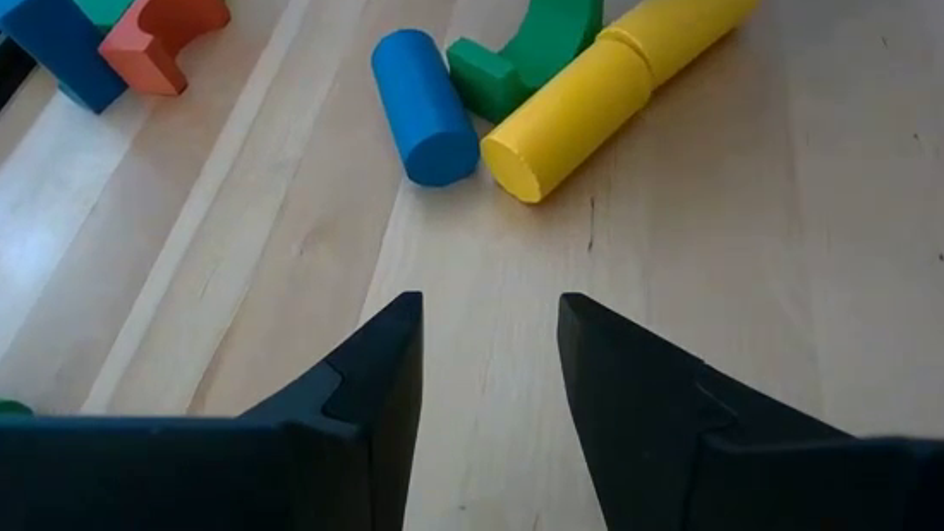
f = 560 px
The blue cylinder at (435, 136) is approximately 2.7 centimetres in width.
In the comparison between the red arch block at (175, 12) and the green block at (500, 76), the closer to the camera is the green block.
